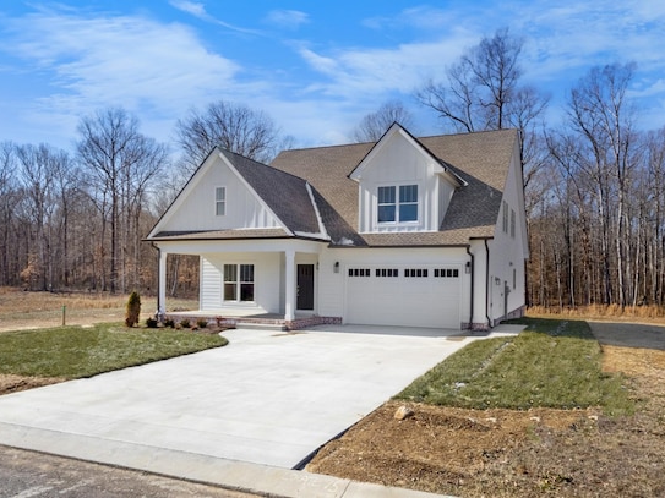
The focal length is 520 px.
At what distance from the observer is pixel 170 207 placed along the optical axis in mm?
18679

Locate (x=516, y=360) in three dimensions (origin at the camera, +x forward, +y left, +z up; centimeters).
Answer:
(1071, -373, -226)

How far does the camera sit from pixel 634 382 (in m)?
8.69

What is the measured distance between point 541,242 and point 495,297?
20707mm

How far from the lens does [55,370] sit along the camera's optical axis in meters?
9.47

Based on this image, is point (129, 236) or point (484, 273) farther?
point (129, 236)

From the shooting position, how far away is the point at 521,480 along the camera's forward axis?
15.1 feet

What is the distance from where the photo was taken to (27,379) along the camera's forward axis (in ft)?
28.9

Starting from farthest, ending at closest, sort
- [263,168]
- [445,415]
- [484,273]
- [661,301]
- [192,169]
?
[192,169], [661,301], [263,168], [484,273], [445,415]

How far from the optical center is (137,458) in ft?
17.3

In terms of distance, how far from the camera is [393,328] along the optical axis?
55.2 feet

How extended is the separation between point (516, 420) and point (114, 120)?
147 feet

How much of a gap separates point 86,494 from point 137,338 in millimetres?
10179

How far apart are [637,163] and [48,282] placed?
49480 mm

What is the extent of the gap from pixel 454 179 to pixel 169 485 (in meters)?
15.2

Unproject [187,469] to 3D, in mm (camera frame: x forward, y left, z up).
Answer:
(5014, 1387, -2115)

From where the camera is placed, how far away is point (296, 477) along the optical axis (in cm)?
478

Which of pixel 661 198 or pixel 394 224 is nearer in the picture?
pixel 394 224

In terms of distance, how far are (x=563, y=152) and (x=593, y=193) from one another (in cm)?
325

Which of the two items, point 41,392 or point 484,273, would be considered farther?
point 484,273

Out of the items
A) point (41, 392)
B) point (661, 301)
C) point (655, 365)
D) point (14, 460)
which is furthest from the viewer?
point (661, 301)

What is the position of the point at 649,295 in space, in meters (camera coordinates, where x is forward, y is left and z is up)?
(34.83, -20.84, -3.06)

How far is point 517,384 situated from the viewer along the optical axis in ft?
27.7
